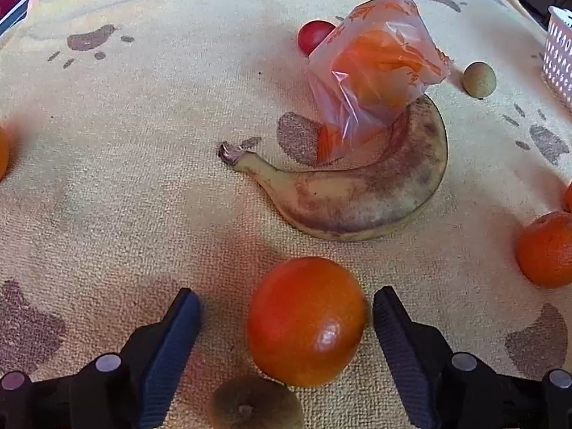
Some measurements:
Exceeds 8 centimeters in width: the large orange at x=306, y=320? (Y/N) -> N
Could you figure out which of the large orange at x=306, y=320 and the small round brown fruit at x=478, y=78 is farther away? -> the small round brown fruit
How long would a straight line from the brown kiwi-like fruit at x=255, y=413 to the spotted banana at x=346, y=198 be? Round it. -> 9 centimeters
